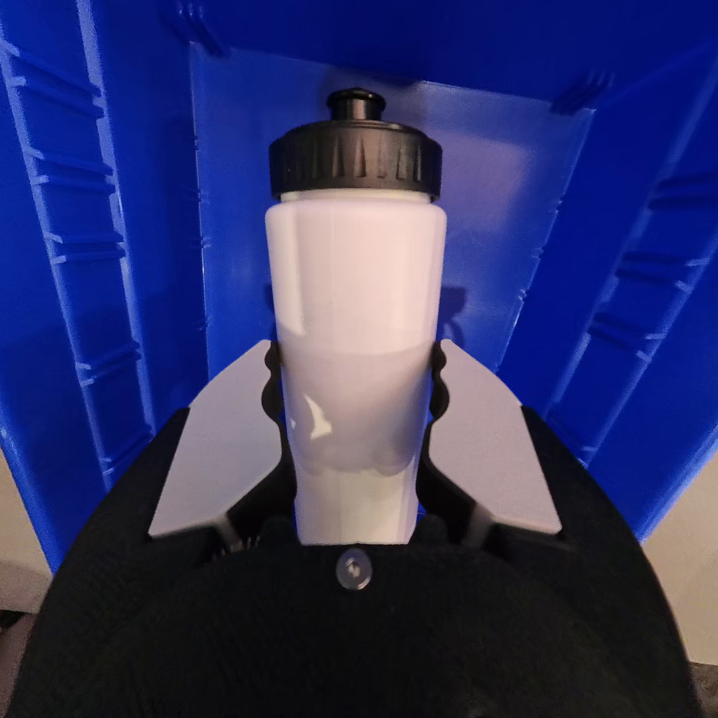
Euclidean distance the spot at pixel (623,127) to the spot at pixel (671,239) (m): 0.056
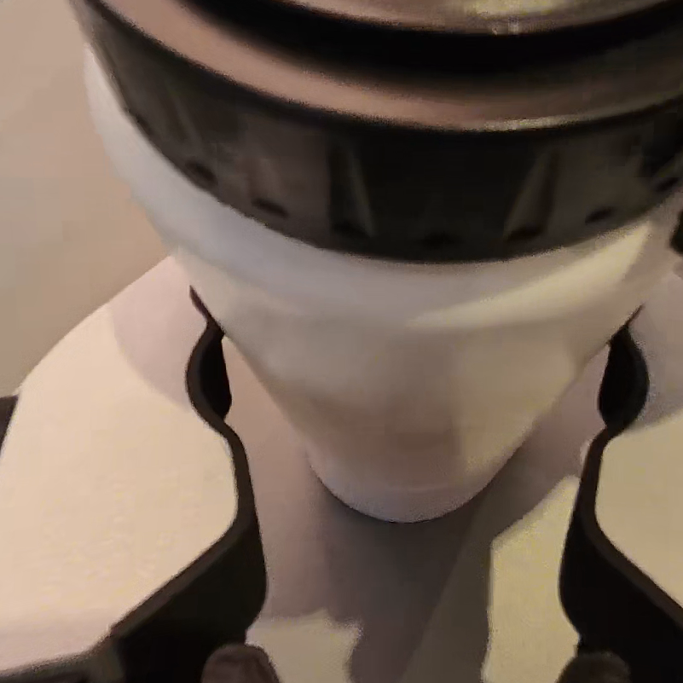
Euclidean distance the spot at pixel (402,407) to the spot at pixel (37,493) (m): 0.041
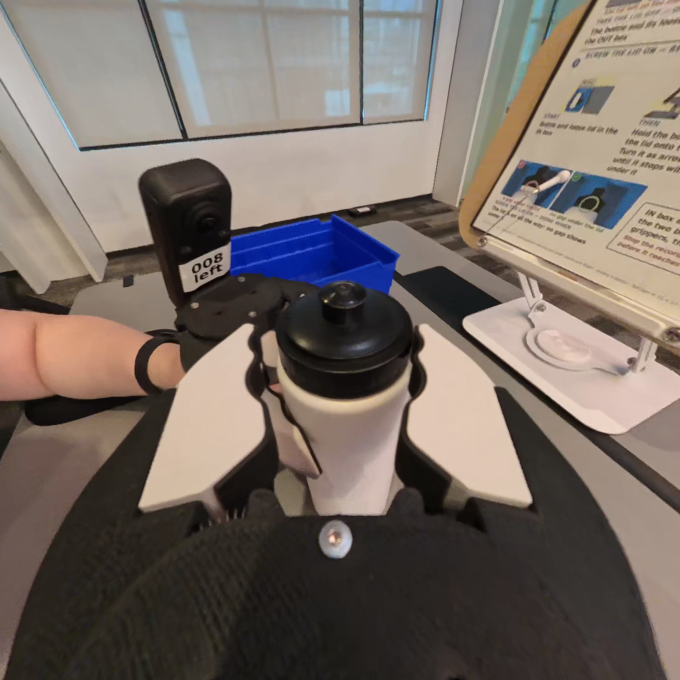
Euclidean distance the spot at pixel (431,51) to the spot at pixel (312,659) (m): 3.759
